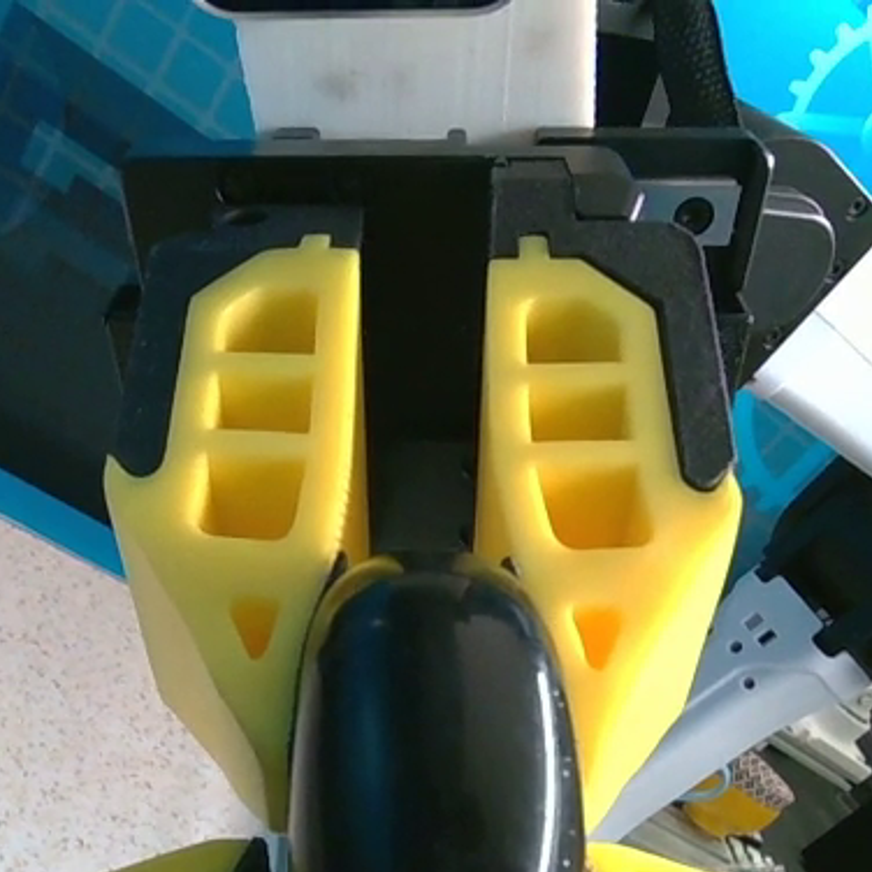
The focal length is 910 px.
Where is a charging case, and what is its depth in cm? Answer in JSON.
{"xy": [432, 743], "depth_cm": 6.3}
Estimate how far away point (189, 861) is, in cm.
8.1
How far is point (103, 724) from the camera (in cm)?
56.9
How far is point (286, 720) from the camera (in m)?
0.082
